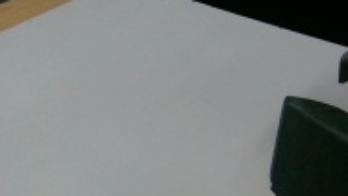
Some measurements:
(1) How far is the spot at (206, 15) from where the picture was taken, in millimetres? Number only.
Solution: 568
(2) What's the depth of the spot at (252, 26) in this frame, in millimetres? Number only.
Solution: 558
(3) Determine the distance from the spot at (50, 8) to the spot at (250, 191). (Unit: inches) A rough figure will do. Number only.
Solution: 15
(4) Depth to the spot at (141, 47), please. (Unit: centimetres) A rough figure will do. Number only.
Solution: 48
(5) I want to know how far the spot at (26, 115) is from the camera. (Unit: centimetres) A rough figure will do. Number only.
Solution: 35
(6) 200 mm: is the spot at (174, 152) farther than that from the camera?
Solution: Yep.
